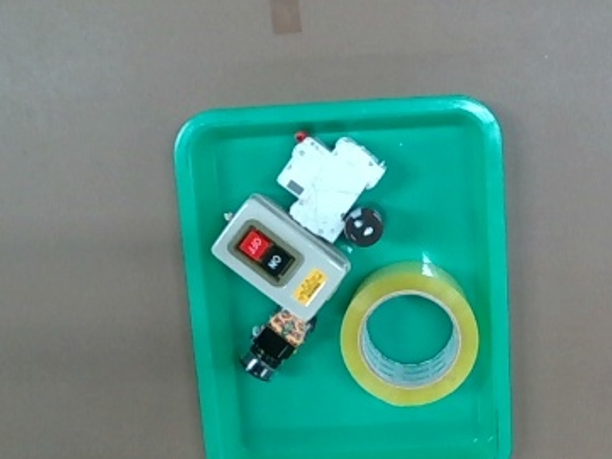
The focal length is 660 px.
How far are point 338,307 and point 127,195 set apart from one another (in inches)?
8.02

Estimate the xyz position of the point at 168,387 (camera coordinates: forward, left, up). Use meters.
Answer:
(0.607, 0.121, -0.141)

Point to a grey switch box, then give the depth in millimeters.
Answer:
(282, 256), 519 millimeters

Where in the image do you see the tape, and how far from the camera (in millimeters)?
(412, 331), 565 millimeters

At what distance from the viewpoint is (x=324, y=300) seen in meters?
0.524

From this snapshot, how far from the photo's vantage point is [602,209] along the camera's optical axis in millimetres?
526

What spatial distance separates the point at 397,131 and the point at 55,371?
374 mm

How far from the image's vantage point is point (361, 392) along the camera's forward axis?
0.580 metres

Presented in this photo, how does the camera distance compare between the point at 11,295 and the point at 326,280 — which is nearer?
the point at 326,280

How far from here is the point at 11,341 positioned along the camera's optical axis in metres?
0.622

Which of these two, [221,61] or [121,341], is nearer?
[221,61]

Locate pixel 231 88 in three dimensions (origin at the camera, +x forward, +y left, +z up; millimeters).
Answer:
(557, 60, 117)

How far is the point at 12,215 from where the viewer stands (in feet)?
1.977

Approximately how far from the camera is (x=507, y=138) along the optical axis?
0.529 meters

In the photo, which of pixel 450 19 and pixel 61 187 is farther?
pixel 61 187

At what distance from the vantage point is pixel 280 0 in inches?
21.27

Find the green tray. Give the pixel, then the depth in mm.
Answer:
(350, 458), 583 mm

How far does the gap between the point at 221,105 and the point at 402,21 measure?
165mm

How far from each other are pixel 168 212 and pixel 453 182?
24.4 cm

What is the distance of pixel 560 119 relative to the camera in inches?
20.48
